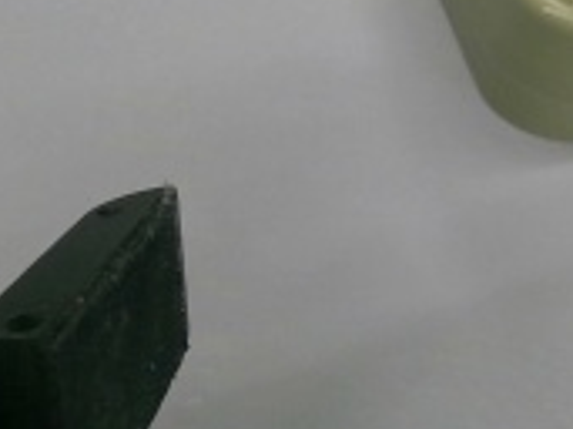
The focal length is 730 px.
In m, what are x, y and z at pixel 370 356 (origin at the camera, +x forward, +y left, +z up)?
(0.141, -0.017, -0.028)

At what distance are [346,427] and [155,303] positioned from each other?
59 mm

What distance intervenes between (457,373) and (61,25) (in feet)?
0.435

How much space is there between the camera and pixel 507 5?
161 millimetres

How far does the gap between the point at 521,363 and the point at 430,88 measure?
74mm

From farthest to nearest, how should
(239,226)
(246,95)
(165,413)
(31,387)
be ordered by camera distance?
(246,95), (239,226), (165,413), (31,387)

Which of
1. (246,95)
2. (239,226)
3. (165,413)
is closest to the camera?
(165,413)

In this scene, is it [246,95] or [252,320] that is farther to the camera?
[246,95]

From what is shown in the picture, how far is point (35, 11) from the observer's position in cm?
19.6

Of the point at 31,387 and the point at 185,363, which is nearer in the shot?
the point at 31,387

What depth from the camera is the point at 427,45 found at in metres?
0.190

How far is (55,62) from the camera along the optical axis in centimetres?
18.6

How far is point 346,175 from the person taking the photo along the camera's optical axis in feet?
0.543

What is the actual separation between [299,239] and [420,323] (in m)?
0.031

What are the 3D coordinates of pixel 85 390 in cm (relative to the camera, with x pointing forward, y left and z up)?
(7.3, 1.9, -1.7)

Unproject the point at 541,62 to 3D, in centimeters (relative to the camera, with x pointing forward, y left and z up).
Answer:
(15.7, -5.7, 3.4)

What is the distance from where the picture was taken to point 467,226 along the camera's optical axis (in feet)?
0.518

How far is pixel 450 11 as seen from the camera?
0.193 metres

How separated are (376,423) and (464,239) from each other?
1.78 inches

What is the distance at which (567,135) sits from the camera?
0.169 metres

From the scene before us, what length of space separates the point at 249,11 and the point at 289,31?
0.013m

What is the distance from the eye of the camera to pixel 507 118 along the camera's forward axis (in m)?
0.174

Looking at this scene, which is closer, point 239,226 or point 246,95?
point 239,226
